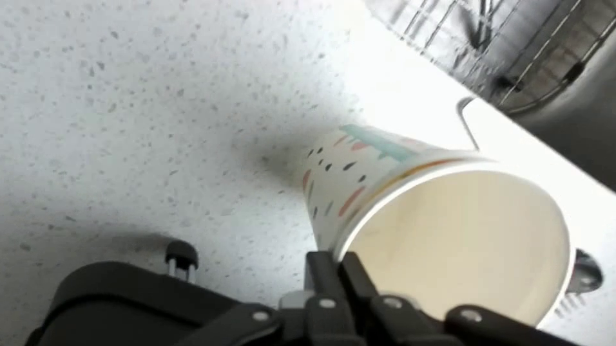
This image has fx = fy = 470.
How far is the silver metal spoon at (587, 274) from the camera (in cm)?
31.8
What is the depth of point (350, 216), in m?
0.16
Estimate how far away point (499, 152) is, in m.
0.29
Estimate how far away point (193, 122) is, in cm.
26.2
